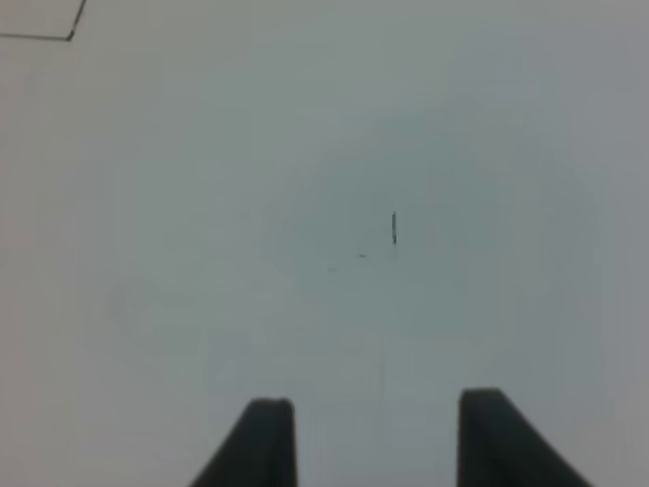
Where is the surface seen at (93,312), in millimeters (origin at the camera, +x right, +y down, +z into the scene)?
(-109, 33, 393)

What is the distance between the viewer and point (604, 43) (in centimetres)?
54.1

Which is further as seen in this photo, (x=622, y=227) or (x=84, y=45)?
(x=84, y=45)

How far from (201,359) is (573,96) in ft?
0.932

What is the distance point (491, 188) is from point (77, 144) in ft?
0.754

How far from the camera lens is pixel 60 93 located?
476 millimetres

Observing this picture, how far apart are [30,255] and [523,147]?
0.276 meters

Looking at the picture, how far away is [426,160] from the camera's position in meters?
0.467

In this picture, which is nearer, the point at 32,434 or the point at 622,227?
the point at 32,434

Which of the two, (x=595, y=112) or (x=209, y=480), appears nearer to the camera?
(x=209, y=480)

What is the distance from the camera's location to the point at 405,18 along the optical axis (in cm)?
54.3

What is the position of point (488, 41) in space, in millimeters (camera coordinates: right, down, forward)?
(107, -131, 535)

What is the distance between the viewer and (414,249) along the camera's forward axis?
429 mm

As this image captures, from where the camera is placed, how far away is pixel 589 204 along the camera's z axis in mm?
454

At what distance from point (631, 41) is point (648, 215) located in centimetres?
15.1

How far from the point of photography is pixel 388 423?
368 mm

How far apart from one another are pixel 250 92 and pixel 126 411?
0.210 meters

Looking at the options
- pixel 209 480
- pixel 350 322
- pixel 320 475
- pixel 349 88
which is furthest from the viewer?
pixel 349 88

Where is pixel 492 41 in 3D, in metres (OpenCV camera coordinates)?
(0.109, -0.131, 0.535)

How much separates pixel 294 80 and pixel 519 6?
174 millimetres

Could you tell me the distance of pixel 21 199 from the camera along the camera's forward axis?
43.1 centimetres

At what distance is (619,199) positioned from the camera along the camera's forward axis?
0.458 meters

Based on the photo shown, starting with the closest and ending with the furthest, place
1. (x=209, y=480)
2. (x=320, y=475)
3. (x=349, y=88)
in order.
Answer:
1. (x=209, y=480)
2. (x=320, y=475)
3. (x=349, y=88)
